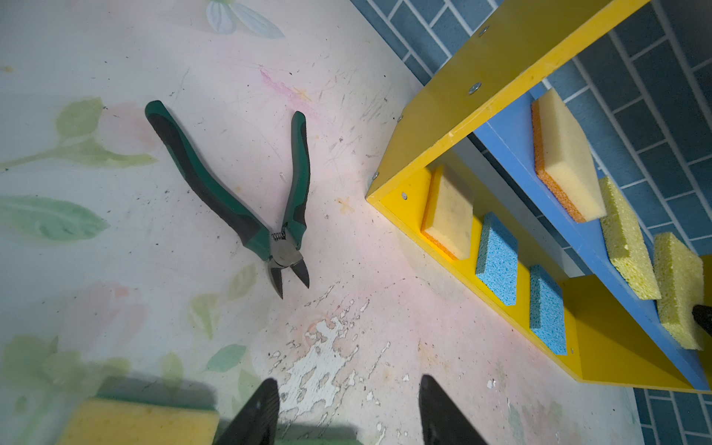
lateral correction for the tan foam sponge located at 564,167 - Right
the tan foam sponge located at 564,167 height off gripper centerline, wrist view - Up 4.9 cm
the pale yellow sponge located at 629,257 horizontal offset from tool tip - Right 27.8 cm
the tan foam sponge located at 564,167 distance along gripper axis - 13.9 cm
gap fingertips the blue sponge located at 495,271 - 34.5 cm
fingertips → the pliers - 13.8 cm
fingertips to the pale yellow sponge located at 629,257 along approach axis - 14.7 cm
